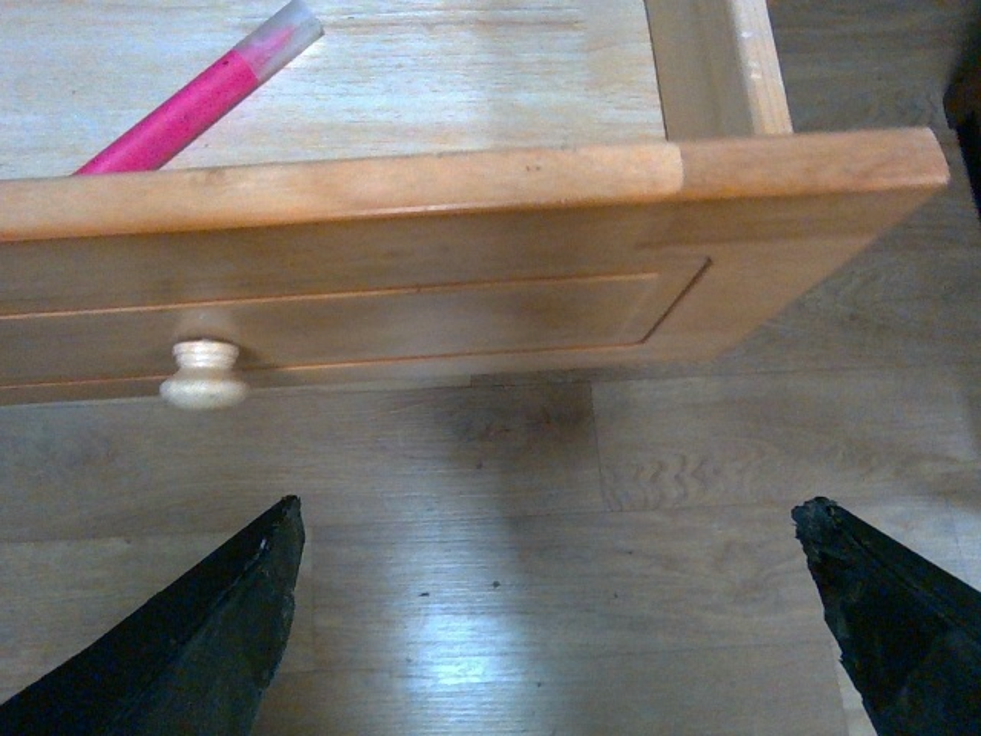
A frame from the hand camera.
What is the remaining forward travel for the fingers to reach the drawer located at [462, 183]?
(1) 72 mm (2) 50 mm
2
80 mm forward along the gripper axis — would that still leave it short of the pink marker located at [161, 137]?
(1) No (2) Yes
2
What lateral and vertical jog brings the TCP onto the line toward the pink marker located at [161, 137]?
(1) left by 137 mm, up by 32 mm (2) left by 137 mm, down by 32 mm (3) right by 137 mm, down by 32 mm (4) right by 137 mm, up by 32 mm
1
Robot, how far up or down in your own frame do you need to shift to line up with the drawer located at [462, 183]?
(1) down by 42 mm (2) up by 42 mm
2
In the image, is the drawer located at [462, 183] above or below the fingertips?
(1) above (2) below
1
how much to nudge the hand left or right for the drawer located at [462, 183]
left by 14 mm
